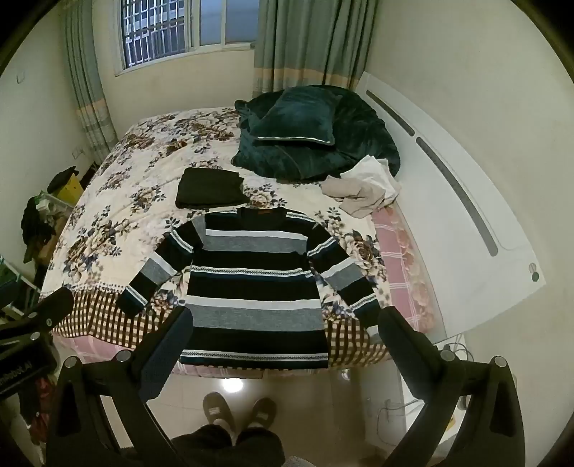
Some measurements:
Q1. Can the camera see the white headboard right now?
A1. yes

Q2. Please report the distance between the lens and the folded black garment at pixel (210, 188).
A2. about 960 millimetres

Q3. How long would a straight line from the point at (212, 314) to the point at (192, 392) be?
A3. about 608 millimetres

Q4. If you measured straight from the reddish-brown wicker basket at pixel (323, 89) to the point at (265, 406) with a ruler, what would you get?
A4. reddish-brown wicker basket not found

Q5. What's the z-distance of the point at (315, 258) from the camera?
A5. about 792 millimetres

